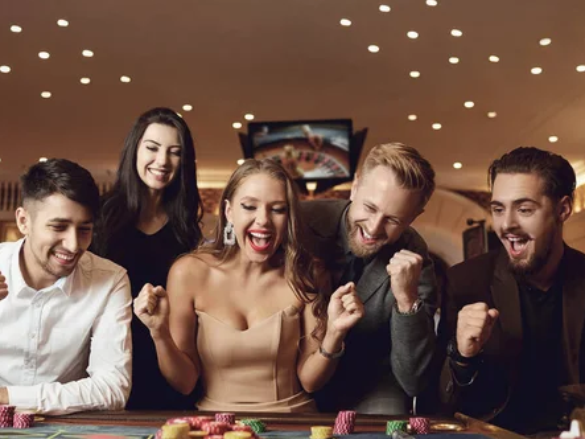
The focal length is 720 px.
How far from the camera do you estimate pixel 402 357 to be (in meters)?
2.36

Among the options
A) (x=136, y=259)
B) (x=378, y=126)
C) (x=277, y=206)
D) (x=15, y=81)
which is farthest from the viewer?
(x=378, y=126)

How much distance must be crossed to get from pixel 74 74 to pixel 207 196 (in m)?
4.46

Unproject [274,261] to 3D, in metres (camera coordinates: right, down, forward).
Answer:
(-0.06, 0.14, 2.48)

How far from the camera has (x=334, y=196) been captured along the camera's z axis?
10.8 m

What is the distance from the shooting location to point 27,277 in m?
2.33

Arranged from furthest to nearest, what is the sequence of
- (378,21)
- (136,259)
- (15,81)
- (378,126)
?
(378,126)
(15,81)
(378,21)
(136,259)

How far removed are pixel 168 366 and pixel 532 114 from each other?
6.32m

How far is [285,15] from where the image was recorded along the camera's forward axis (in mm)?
5377

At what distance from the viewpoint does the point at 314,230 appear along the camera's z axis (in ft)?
8.87

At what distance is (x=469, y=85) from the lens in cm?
678

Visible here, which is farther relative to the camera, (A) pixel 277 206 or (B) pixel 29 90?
(B) pixel 29 90

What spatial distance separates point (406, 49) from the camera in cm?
597

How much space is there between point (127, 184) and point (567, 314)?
5.74 feet

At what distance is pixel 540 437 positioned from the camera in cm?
205

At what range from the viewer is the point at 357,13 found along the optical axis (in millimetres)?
5333

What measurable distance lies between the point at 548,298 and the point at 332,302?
3.17ft

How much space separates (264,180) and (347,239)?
427 millimetres

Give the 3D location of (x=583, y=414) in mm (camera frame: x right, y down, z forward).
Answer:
(538, 361, 1365)

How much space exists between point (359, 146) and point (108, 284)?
474 cm

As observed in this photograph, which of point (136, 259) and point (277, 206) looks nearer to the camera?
point (277, 206)

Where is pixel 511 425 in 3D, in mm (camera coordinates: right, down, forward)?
(744, 699, 2489)
